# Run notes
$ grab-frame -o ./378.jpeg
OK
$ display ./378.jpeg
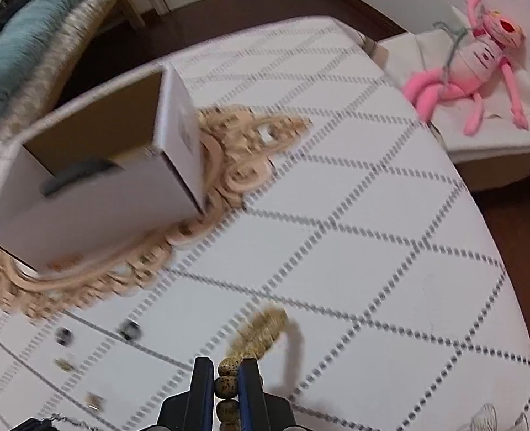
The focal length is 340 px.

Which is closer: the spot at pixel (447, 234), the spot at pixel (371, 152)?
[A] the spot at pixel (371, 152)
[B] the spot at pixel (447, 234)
[B] the spot at pixel (447, 234)
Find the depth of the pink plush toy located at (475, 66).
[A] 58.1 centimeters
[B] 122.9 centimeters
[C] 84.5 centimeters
[A] 58.1 centimeters
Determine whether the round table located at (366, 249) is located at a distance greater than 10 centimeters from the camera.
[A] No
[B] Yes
[B] Yes
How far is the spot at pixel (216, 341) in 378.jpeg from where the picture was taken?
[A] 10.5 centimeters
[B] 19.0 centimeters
[B] 19.0 centimeters
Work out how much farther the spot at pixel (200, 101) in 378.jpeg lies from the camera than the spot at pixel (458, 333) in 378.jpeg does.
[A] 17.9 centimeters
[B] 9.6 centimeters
[A] 17.9 centimeters
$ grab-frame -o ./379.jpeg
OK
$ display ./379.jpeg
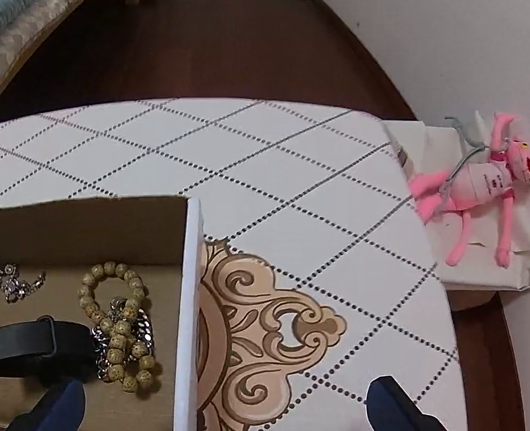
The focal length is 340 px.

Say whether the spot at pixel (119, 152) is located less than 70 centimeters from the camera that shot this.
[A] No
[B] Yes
[B] Yes
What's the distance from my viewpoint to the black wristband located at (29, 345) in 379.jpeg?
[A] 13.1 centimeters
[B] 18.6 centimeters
[A] 13.1 centimeters
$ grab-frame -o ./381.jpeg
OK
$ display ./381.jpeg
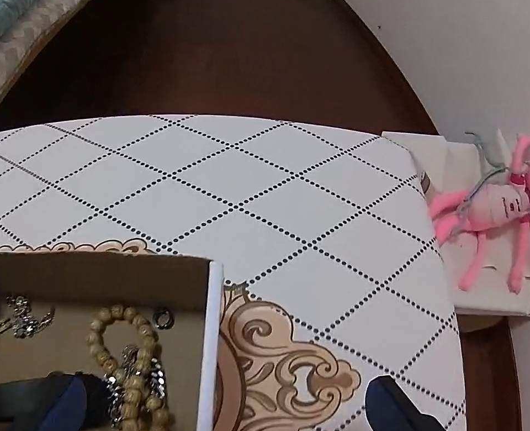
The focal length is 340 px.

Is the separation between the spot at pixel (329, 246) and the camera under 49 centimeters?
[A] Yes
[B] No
[A] Yes
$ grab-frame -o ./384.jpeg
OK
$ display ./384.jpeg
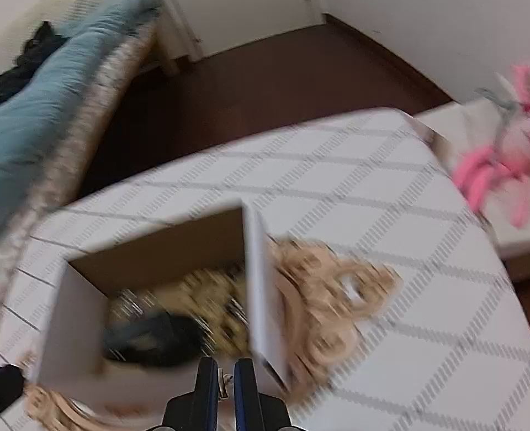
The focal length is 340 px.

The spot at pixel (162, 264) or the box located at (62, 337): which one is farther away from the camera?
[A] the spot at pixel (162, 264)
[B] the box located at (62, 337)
[A] the spot at pixel (162, 264)
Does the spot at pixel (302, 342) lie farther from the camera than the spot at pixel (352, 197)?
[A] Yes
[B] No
[B] No
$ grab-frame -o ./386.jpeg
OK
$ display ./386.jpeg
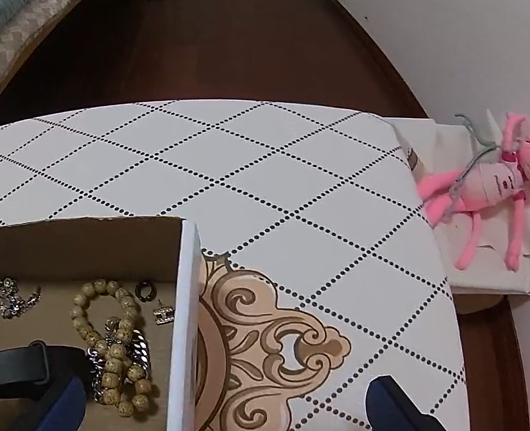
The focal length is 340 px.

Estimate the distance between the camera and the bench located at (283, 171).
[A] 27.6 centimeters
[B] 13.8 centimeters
[A] 27.6 centimeters
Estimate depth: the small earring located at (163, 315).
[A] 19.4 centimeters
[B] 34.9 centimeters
[A] 19.4 centimeters
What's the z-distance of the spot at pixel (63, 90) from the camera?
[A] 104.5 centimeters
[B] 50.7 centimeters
[A] 104.5 centimeters
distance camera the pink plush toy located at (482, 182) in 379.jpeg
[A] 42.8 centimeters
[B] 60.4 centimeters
[B] 60.4 centimeters
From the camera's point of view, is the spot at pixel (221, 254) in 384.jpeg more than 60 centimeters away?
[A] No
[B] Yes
[A] No
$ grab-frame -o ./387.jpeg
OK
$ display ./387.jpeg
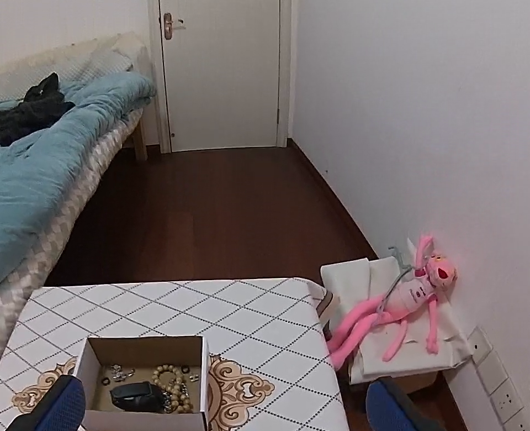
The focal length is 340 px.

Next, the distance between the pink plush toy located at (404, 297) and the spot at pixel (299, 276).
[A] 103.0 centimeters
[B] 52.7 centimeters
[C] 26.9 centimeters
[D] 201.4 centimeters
[B] 52.7 centimeters
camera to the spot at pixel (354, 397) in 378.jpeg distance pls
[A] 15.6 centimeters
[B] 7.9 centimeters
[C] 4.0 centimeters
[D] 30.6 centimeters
[A] 15.6 centimeters
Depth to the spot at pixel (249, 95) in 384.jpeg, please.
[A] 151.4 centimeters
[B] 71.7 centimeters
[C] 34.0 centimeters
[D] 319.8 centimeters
[A] 151.4 centimeters
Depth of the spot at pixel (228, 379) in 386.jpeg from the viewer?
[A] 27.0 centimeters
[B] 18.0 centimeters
[B] 18.0 centimeters
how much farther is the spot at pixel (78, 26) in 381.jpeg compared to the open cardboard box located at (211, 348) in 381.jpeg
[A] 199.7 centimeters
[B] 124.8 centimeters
[B] 124.8 centimeters
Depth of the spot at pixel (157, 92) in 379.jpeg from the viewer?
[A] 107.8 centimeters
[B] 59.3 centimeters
[A] 107.8 centimeters
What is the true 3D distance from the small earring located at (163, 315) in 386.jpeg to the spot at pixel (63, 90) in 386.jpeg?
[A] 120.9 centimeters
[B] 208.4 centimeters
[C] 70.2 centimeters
[A] 120.9 centimeters
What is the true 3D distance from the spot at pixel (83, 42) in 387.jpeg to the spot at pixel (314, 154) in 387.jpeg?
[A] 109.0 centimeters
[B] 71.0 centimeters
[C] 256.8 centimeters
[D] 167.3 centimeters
[D] 167.3 centimeters
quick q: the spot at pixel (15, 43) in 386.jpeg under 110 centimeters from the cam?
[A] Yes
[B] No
[A] Yes
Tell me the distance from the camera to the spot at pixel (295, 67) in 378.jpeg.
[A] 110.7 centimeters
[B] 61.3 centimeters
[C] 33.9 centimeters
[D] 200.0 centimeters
[C] 33.9 centimeters
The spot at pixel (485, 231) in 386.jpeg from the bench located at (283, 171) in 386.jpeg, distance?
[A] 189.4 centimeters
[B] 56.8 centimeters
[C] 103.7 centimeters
[B] 56.8 centimeters
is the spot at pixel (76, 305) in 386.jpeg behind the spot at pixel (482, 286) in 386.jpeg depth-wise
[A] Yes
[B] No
[B] No
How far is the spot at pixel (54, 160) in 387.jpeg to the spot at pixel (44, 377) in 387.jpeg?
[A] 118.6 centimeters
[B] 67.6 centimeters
[B] 67.6 centimeters
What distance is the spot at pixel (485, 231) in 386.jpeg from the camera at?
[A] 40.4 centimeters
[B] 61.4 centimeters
[B] 61.4 centimeters
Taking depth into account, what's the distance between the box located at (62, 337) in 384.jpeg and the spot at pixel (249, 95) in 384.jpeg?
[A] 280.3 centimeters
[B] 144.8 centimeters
[B] 144.8 centimeters
